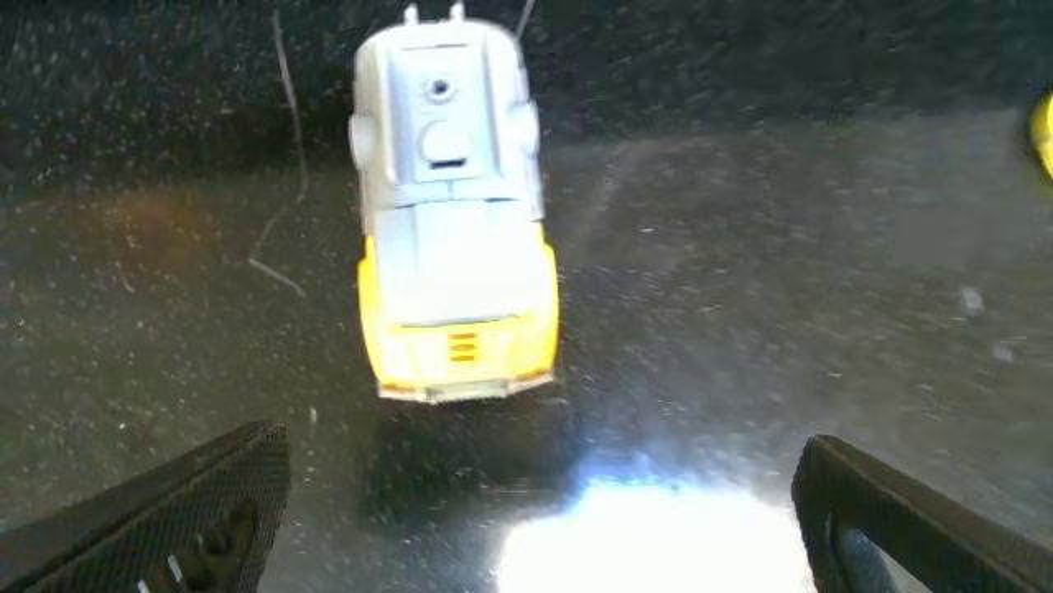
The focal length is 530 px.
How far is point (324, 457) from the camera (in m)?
0.185
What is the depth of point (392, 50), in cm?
13.9
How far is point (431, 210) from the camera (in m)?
0.132
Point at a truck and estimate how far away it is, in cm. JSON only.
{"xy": [453, 247], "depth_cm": 13.2}
